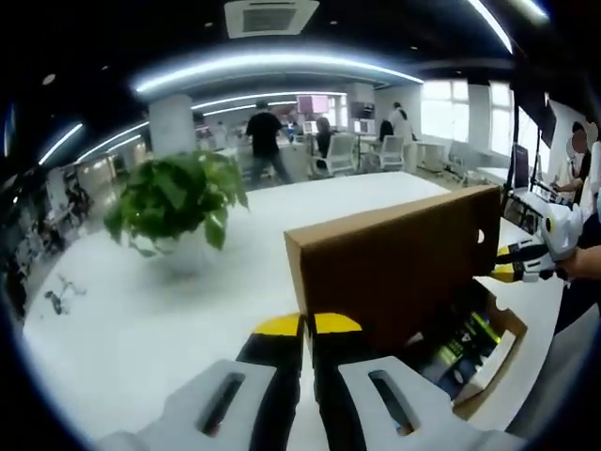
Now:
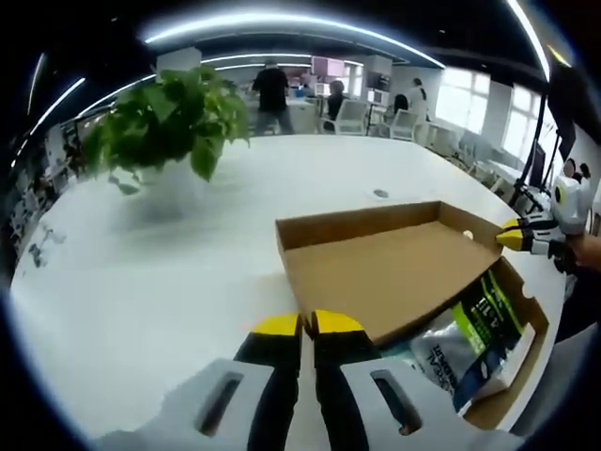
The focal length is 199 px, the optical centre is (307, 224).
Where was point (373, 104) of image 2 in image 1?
[360, 135]
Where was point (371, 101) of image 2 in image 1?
[358, 131]
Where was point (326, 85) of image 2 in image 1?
[313, 122]
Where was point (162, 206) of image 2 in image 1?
[181, 267]
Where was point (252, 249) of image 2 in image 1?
[263, 301]
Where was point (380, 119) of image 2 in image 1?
[369, 148]
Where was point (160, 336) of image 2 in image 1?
[196, 373]
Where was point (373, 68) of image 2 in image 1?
[356, 97]
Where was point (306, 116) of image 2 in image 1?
[298, 156]
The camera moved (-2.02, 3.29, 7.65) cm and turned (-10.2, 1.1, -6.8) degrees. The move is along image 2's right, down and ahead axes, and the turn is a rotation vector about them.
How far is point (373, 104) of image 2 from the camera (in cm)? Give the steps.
Match in image 1: (360, 135)
Lens distortion: too large to triangulate
Depth ≈ 316.3 cm
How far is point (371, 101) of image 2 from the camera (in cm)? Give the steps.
Match in image 1: (358, 131)
Lens distortion: too large to triangulate
Depth ≈ 312.2 cm
